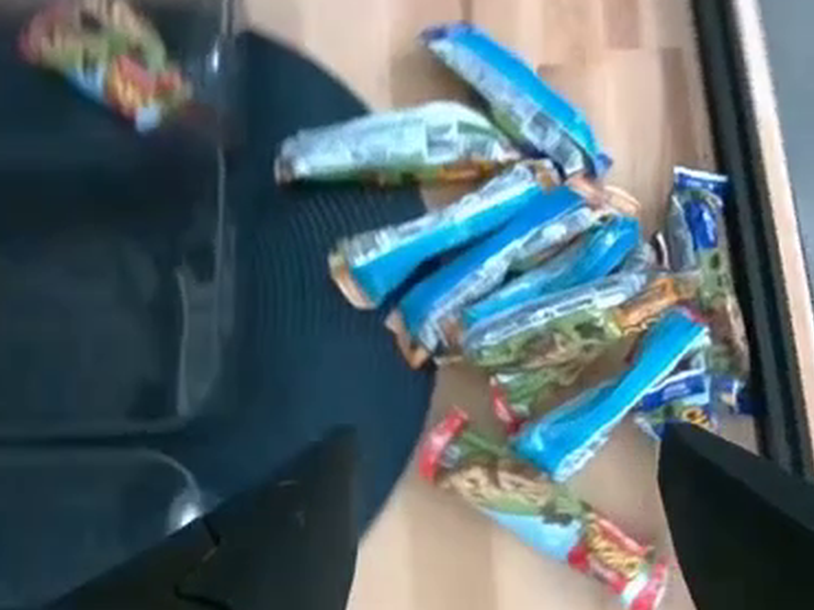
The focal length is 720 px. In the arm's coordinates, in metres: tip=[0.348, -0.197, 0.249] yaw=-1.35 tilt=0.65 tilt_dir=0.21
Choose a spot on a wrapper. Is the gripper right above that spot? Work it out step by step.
Wrapper: pixel (470, 466)
Spot straight below the gripper: (476, 525)
Offset right in the picture ~ -0.003 m
Offset up in the picture ~ 0.027 m
Picture right, in the arm's axes = (cos(yaw), sin(yaw)) = (cos(-1.35), sin(-1.35)) = (0.219, -0.976)
Picture up, in the arm's axes = (-sin(yaw), cos(yaw)) = (0.976, 0.219)
Move = offset right * picture right + offset up * picture up = -0.003 * (0.219, -0.976) + 0.027 * (0.976, 0.219) = (0.026, 0.009) m
New position = tip + move = (0.348, -0.197) + (0.026, 0.009) = (0.374, -0.188) m
Length of the move = sqrt(0.026**2 + 0.009**2) = 0.028 m
Lined up (within 0.02 m)? 0.028 >= 0.02, so no
